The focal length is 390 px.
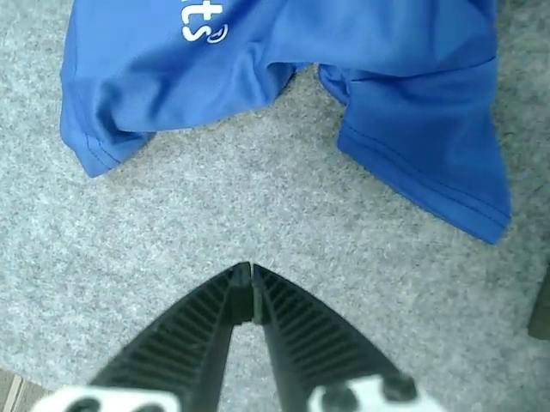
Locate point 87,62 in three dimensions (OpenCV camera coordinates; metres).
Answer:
(-0.088, -0.069, 0.184)

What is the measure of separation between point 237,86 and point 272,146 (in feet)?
0.124

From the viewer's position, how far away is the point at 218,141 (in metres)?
0.216

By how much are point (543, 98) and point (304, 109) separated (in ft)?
0.398

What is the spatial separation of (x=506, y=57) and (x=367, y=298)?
0.480 ft

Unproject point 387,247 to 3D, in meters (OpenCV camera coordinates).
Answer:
(0.065, 0.023, 0.221)

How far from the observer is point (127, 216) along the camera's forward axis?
0.756 feet

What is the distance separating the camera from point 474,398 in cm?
23.3

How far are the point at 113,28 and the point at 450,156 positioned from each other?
0.170 meters

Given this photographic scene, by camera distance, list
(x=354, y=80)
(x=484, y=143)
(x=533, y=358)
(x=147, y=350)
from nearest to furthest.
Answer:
(x=147, y=350) → (x=354, y=80) → (x=484, y=143) → (x=533, y=358)

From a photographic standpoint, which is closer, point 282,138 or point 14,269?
point 282,138

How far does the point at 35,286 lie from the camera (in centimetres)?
24.5

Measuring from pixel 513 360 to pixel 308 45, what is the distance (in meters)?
0.213

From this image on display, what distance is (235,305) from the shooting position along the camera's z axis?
0.118m

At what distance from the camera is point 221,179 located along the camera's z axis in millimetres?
221

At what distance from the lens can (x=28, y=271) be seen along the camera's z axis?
0.244 m

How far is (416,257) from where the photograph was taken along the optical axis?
0.221 metres

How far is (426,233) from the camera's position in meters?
0.217

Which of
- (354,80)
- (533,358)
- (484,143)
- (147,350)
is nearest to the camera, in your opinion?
(147,350)

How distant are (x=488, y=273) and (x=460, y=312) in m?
0.028

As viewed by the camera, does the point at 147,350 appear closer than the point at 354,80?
Yes

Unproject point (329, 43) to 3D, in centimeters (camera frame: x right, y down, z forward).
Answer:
(2.2, -6.5, 15.4)

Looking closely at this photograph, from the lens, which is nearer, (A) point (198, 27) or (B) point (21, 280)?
(A) point (198, 27)
